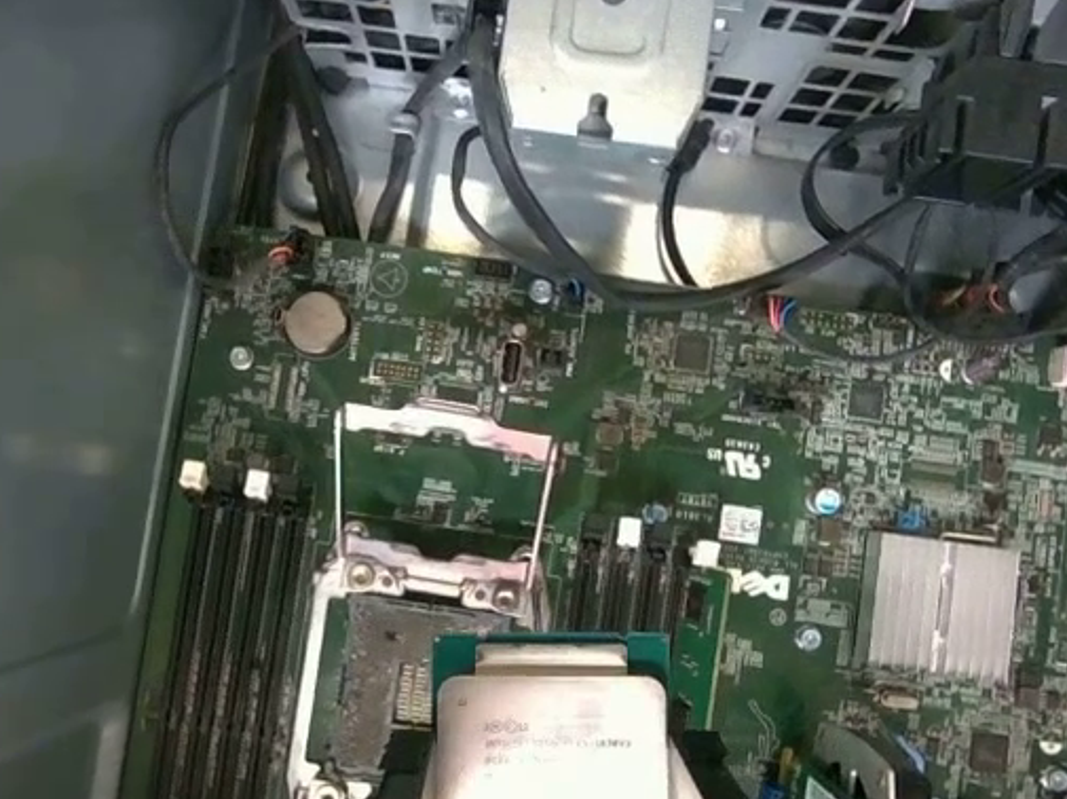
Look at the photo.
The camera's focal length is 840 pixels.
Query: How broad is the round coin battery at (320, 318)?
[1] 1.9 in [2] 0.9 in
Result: 2
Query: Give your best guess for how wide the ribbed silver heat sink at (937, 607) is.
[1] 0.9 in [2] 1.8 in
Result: 2
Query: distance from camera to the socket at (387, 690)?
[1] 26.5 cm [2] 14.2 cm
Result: 1
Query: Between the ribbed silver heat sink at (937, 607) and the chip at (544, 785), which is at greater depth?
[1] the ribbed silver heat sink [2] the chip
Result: 1
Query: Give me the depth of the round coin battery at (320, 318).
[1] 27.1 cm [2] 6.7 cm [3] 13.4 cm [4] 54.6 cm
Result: 1
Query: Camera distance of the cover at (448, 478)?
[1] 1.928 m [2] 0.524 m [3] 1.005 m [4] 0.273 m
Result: 4
